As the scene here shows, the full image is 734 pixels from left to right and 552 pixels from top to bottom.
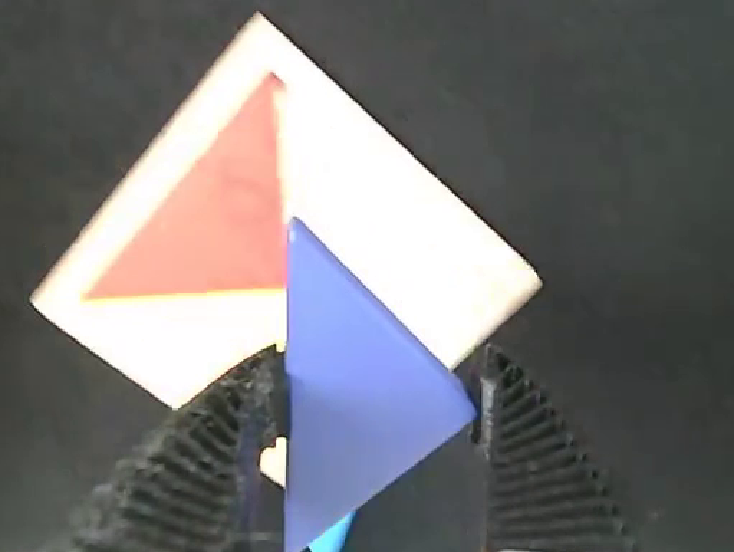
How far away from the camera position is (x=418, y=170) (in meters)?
0.209

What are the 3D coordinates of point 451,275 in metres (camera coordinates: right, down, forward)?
(0.029, 0.000, 0.222)

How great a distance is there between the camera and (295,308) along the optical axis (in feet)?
0.391

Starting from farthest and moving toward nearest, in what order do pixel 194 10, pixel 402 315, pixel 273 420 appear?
pixel 402 315
pixel 194 10
pixel 273 420

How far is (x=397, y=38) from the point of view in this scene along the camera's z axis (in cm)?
20.1

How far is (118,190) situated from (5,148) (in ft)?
0.115

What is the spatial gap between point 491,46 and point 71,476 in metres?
0.212

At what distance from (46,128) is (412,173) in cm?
11.4

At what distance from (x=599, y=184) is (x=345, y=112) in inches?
3.52

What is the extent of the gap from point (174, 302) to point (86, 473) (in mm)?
79

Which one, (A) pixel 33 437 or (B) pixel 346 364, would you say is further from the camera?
(A) pixel 33 437

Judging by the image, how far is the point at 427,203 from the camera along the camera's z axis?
21.3cm

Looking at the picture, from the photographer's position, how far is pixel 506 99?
21.0cm

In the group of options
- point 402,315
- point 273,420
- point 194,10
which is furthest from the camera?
point 402,315

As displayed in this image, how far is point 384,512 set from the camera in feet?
0.847

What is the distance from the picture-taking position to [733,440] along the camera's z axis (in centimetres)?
26.2

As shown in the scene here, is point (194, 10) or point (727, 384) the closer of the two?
point (194, 10)

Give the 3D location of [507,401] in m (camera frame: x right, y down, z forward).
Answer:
(0.024, 0.021, 0.110)

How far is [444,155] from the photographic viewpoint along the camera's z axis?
0.702ft

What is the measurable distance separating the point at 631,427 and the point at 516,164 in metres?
0.116

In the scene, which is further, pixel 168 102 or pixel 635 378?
pixel 635 378

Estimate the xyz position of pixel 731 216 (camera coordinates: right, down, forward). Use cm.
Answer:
(12.7, -2.1, 23.1)

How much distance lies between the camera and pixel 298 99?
0.663ft
